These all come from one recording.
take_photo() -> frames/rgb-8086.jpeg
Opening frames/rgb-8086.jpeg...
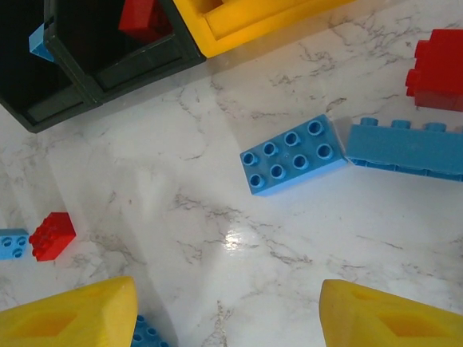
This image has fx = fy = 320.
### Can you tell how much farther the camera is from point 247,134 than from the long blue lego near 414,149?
approximately 0.085 m

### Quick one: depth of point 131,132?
approximately 0.310 m

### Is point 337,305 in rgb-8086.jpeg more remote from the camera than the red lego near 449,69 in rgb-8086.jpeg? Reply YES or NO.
NO

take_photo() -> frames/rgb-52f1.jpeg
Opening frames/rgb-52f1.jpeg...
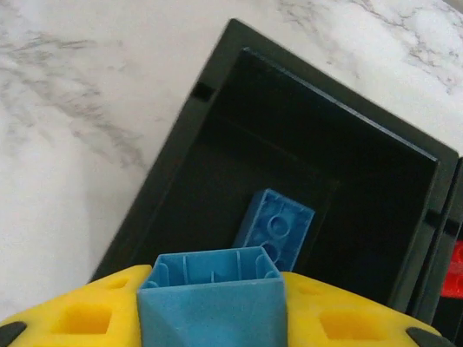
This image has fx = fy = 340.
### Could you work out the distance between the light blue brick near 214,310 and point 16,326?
approximately 0.038 m

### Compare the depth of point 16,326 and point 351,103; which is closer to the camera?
point 16,326

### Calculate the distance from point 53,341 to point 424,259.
approximately 0.144 m

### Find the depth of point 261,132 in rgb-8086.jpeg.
approximately 0.237 m

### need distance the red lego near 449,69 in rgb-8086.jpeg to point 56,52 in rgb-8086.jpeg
approximately 0.282 m

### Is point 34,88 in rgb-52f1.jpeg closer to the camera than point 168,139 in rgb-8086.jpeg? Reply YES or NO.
YES

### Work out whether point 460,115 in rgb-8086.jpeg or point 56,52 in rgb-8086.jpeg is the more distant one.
point 56,52 in rgb-8086.jpeg

